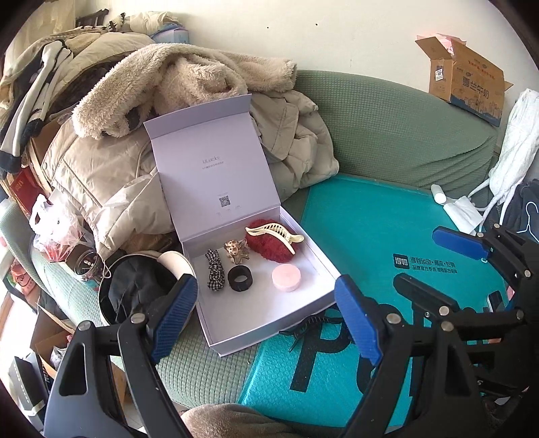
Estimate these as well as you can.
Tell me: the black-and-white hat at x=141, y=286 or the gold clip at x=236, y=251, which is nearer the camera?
The black-and-white hat.

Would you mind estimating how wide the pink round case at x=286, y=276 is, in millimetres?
58 mm.

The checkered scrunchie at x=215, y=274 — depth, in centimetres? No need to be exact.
40 cm.

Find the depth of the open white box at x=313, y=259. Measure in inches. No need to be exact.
17 in.

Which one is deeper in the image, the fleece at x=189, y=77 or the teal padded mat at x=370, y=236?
The teal padded mat.

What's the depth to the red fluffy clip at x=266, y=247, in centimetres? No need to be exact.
44 cm.

